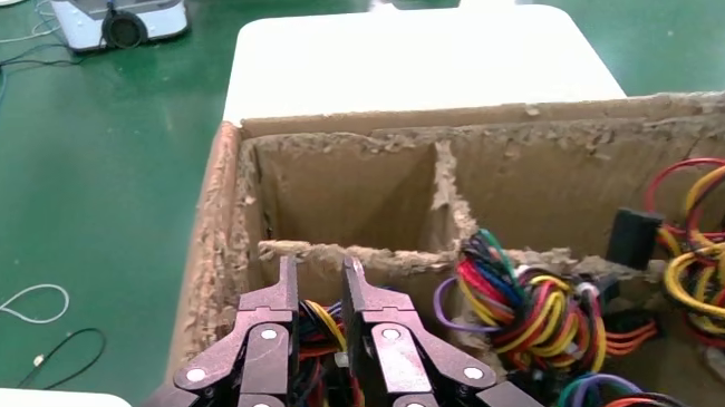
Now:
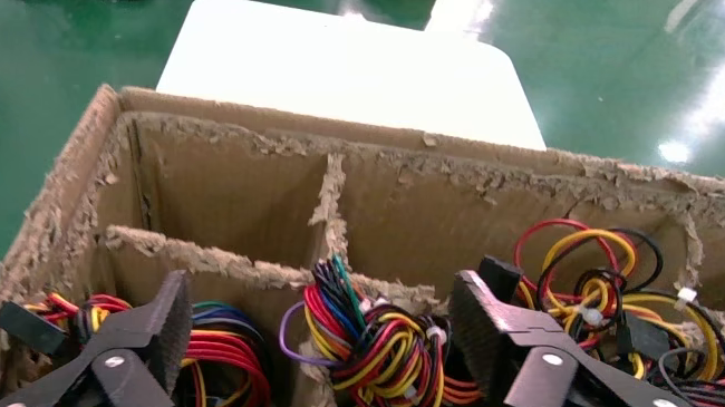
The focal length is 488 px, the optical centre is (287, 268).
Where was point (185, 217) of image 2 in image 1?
[303, 226]
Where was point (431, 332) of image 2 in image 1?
[581, 288]
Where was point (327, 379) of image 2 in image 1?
[489, 345]
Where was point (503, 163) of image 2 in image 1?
[611, 117]
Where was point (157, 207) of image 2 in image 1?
[277, 221]
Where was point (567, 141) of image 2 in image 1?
[640, 84]
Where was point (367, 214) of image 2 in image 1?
[476, 193]
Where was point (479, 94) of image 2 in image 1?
[540, 56]
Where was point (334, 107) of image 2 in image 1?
[395, 101]
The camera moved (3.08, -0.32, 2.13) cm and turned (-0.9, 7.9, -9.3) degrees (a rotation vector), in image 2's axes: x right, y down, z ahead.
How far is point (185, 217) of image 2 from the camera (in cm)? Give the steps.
Same point in image 1: (303, 226)
Lens distortion: small
With the camera's turn undone = (303, 226) rotated by (0.9, -7.9, 9.3) degrees = (243, 216)
Shift in x = 243 - 185 = 58 px
Pixels from centre = 243 - 287 = -44 px
Depth = (focal length * move right - pixels from centre * move ahead) / shift = (488 * 3.08 - (-44) * 2.13) / 58 = (1503.04 - (-93.72)) / 58 = 1596.76 / 58 = 27.5 cm
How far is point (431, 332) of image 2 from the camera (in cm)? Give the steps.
Same point in image 1: (581, 288)
Lens distortion: small
With the camera's turn undone = (581, 288) rotated by (0.9, -7.9, 9.3) degrees = (490, 318)
Shift in x = 490 - 431 = 59 px
Pixels from centre = 490 - 287 = 203 px
Depth = (focal length * move right - pixels from centre * move ahead) / shift = (488 * 3.08 - 203 * 2.13) / 59 = (1503.04 - 432.39) / 59 = 1070.65 / 59 = 18.1 cm
